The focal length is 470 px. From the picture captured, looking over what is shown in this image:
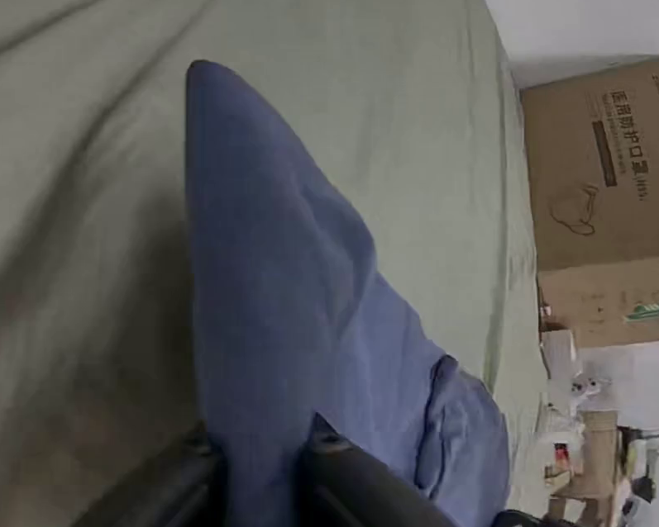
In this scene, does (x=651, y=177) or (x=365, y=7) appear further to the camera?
(x=651, y=177)

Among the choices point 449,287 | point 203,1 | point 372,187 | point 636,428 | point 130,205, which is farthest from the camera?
point 636,428

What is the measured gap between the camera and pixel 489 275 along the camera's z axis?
551mm

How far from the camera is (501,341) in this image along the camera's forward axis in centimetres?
58.9

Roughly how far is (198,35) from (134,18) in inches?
1.26

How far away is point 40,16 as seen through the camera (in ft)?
0.35

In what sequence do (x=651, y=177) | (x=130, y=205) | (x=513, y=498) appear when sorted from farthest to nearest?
(x=651, y=177) → (x=513, y=498) → (x=130, y=205)

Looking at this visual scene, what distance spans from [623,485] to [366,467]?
106.67 inches

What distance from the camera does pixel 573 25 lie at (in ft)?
3.40

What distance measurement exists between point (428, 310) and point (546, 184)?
0.90 metres

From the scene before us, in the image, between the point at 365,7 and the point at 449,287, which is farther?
the point at 449,287

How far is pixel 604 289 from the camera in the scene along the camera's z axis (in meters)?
1.01

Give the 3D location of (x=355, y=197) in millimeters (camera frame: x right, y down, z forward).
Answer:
(15, -38, 268)

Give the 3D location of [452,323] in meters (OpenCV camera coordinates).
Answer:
(0.109, 0.053, 0.409)

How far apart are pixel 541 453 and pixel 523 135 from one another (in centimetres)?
76.5

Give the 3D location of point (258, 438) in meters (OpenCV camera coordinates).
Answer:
(-0.014, 0.037, 0.095)

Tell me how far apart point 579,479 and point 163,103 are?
201.6cm

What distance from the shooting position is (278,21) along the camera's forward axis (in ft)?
0.71

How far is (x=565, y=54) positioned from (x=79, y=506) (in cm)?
141.0

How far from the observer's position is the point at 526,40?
111.7 centimetres

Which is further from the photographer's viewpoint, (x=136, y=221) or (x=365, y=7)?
(x=365, y=7)

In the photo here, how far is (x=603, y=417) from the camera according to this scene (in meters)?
1.76

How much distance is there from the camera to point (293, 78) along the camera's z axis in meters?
0.22
